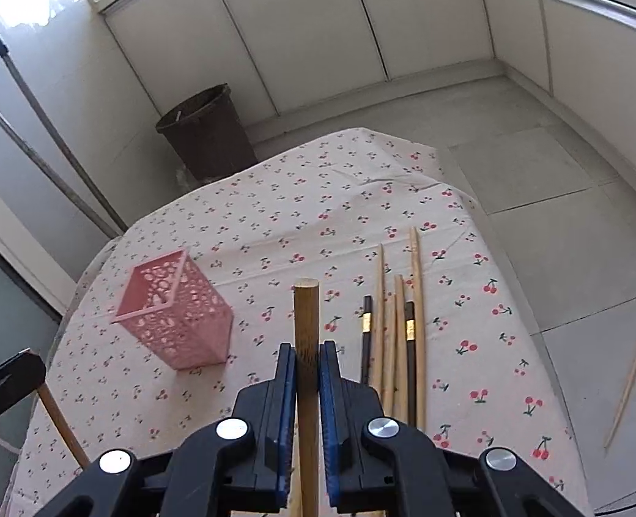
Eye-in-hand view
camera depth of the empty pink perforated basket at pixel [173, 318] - 31.2 cm
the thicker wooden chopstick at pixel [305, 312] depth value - 11.5 cm
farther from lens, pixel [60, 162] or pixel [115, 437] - pixel [60, 162]
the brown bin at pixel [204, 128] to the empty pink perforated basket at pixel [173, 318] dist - 83.6 cm
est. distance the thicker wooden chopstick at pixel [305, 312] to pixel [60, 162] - 91.8 cm
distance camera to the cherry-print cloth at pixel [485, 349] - 27.9 cm
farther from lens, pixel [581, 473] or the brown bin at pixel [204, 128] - the brown bin at pixel [204, 128]
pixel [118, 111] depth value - 100.6 cm
